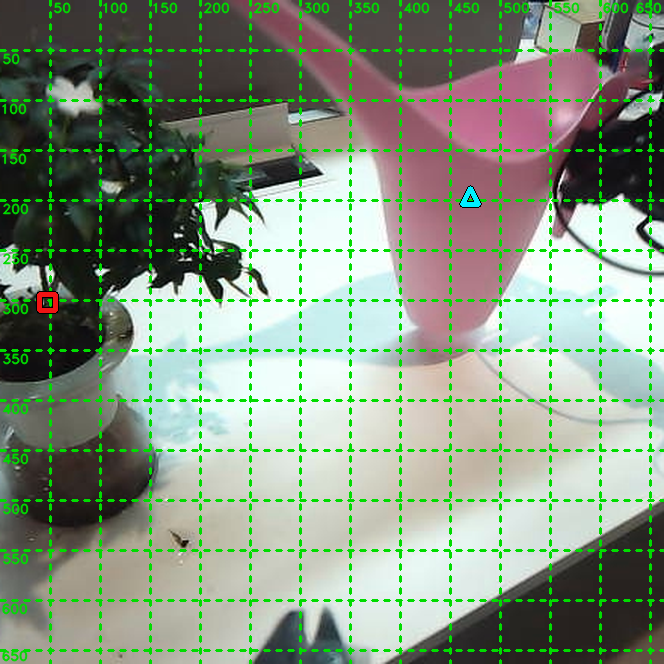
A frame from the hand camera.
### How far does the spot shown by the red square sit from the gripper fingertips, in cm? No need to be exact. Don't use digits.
Thirty-nine centimetres

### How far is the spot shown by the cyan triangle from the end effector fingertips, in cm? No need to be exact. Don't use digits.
Forty-three centimetres

